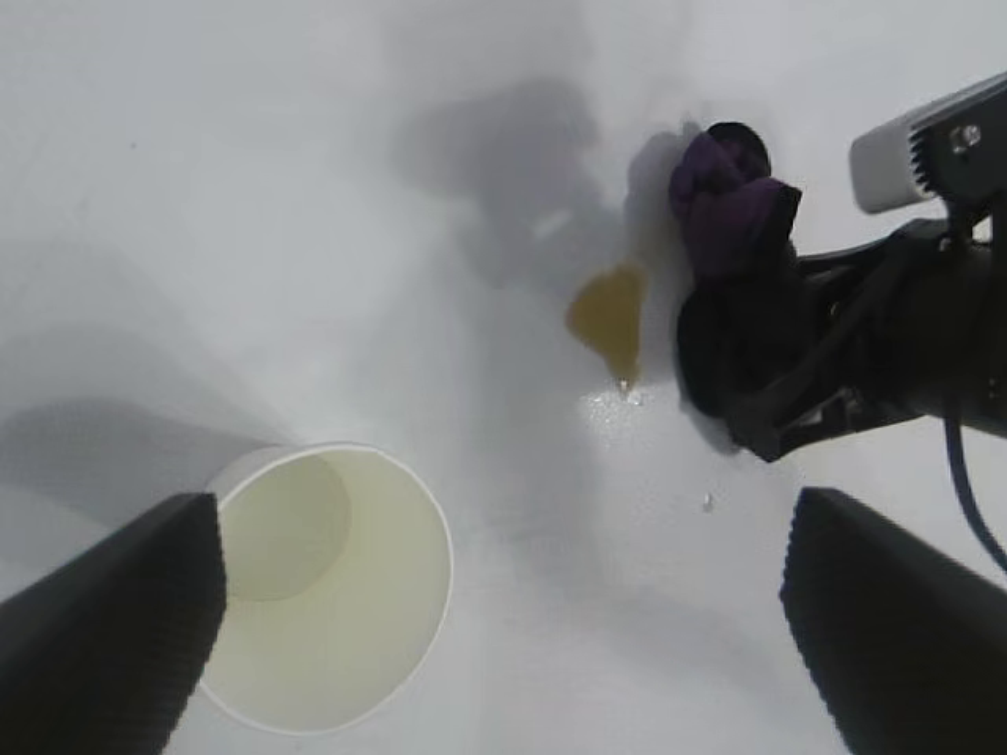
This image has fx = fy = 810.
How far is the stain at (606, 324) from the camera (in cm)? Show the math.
Real size ≈ 3.3 cm
Edges: (567, 321), (640, 327)
Apparent size = √((640 − 567)² + (327 − 321)²) = 73 px
Distance = focal length × real size ÷ apparent size = 810 × 3.3 ÷ 73 = 36.6 cm
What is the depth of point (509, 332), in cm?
33.6
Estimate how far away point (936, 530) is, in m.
0.430
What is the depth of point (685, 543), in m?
0.368
